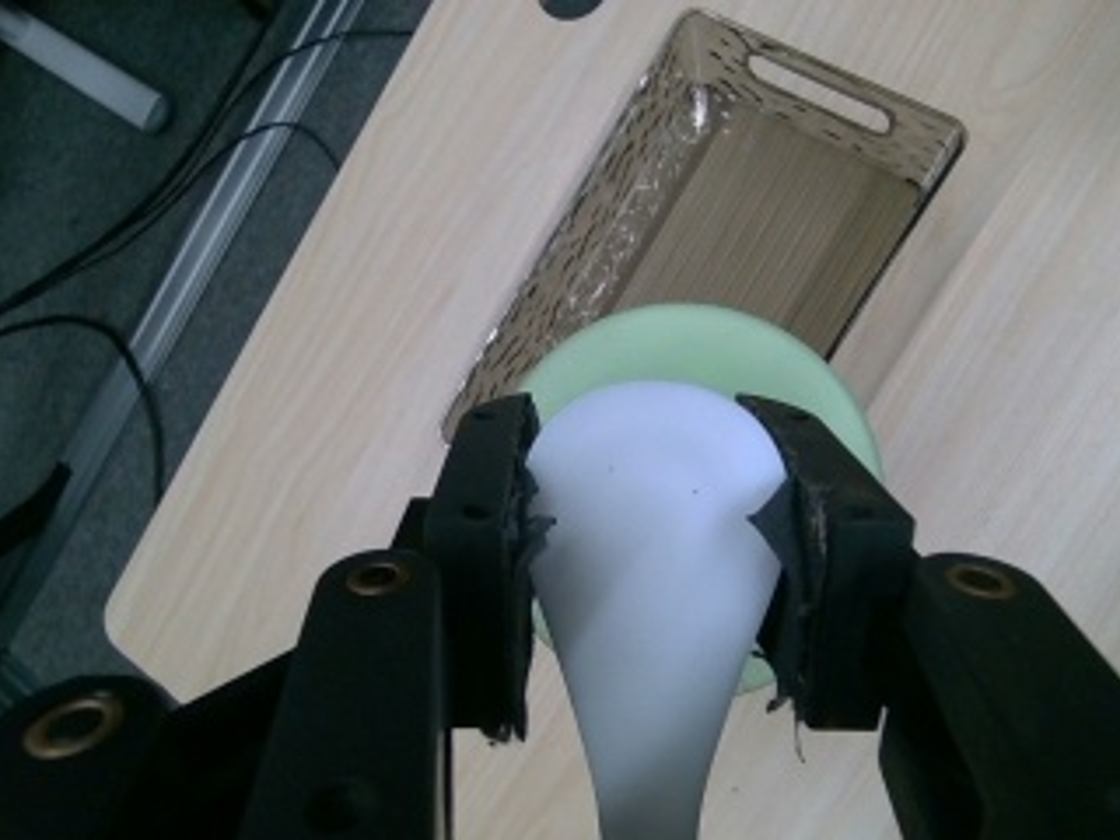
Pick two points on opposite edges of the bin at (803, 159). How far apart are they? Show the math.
True size ≈ 16.8 cm
Edge pixels: (571, 203), (827, 354)
Apparent size = √((827 - 571)² + (354 - 203)²) = 297 px
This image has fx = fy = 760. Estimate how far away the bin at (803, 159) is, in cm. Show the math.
Depth = focal length × true size / apparent size = 760 × 16.8 / 297 = 43.0 cm
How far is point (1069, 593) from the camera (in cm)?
39.7
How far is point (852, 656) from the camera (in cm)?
7.9
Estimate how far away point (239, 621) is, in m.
0.52
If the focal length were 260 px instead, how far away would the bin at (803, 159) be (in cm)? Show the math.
Depth = focal length × true size / apparent size = 260 × 16.8 / 297 = 14.7 cm
